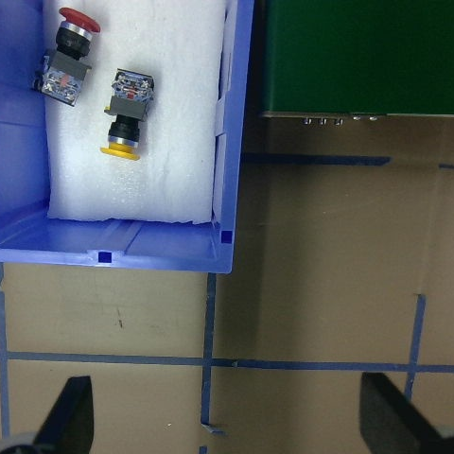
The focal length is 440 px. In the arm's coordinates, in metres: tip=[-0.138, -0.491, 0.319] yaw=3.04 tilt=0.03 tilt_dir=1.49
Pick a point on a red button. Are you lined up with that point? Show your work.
Red button: at (74, 16)
Spot straight below the gripper: (206, 266)
Gap right in the picture ~ -0.108 m
Gap up in the picture ~ 0.207 m
Picture right, in the arm's axes = (cos(yaw), sin(yaw)) = (cos(3.04), sin(3.04)) = (-0.995, 0.101)
Picture up, in the arm's axes = (-sin(yaw), cos(yaw)) = (-0.101, -0.995)
Move = gap right * picture right + gap up * picture up = -0.108 * (-0.995, 0.101) + 0.207 * (-0.101, -0.995) = (0.087, -0.217) m
Goal = tip + move = (-0.138, -0.491) + (0.087, -0.217) = (-0.051, -0.708) m
Length of the move = sqrt(0.087**2 + (-0.217)**2) = 0.234 m
Lined up (within 0.02 m)? 0.234 >= 0.02, so no
